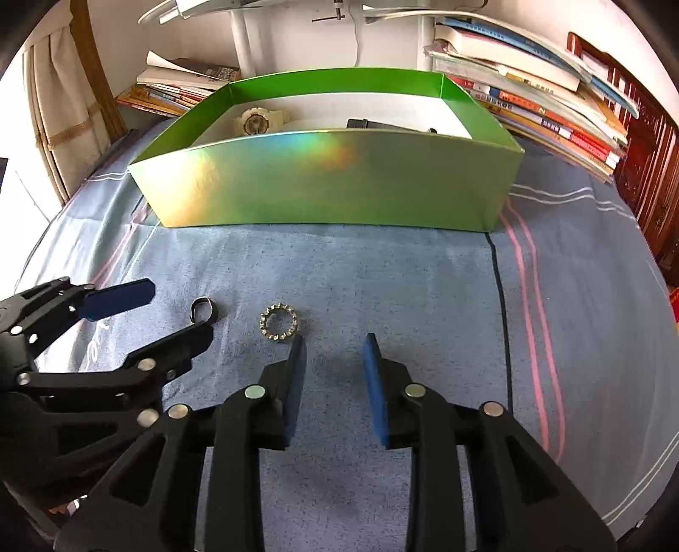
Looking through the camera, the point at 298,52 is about 40 cm away.
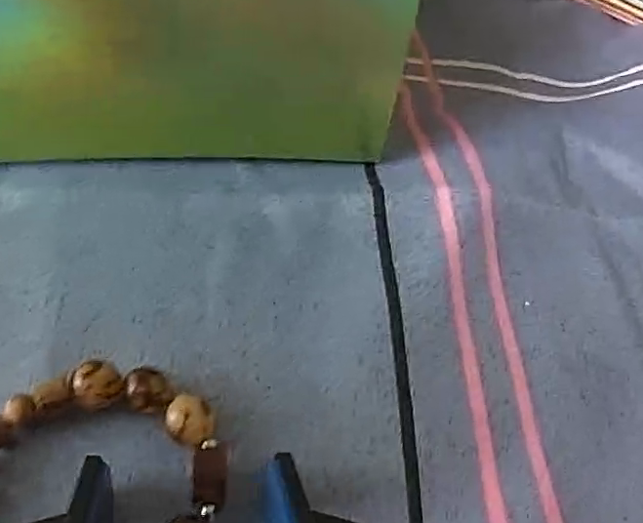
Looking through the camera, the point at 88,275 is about 15 cm away.
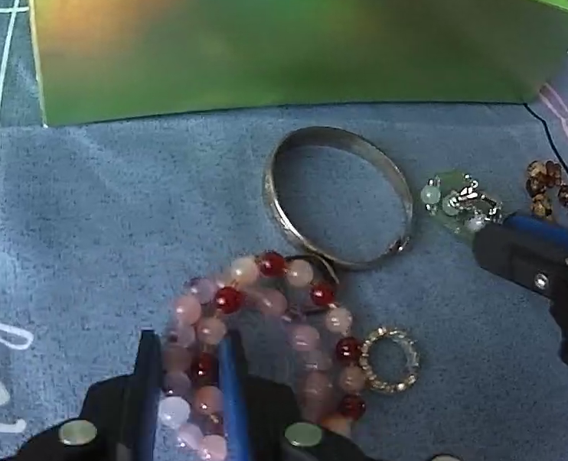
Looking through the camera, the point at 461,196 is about 19 cm away.
